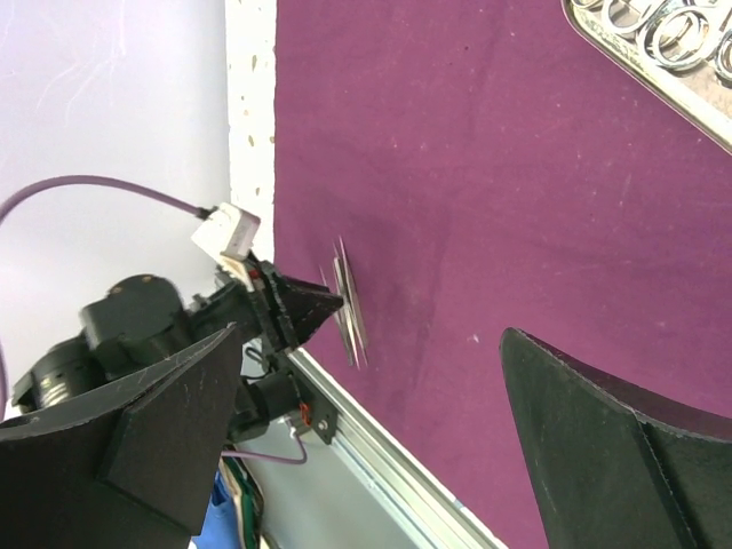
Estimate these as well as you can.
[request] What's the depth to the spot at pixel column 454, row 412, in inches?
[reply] about 17.2 inches
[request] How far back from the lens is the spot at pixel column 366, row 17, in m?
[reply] about 0.402 metres
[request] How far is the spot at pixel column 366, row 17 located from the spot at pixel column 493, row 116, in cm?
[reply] about 16.7 centimetres
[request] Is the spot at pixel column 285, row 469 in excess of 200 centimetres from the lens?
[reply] no
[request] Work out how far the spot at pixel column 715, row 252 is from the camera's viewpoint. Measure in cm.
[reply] about 24.5 centimetres
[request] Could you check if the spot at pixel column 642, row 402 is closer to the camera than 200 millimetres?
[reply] yes
